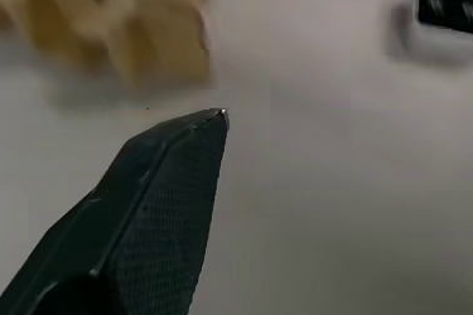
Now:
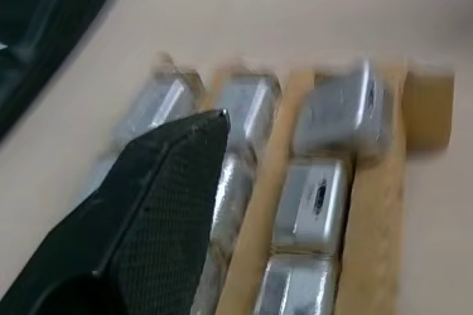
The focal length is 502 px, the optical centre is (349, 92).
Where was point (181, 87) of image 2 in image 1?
out of view
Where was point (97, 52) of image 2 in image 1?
out of view
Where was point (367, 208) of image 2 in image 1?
out of view
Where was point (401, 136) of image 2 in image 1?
out of view
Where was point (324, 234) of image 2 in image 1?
out of view
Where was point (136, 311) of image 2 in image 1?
on the gripper
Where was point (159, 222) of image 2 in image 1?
on the gripper
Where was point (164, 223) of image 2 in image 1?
on the gripper
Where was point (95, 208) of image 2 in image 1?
on the gripper
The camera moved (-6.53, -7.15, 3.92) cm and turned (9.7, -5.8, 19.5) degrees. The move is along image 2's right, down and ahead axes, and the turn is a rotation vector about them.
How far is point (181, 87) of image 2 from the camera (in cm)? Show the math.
Match in image 1: out of view, so can't triangulate
Estimated depth ~ 25.7 cm
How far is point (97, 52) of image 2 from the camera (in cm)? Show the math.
Match in image 1: out of view, so can't triangulate
Estimated depth ~ 37.0 cm
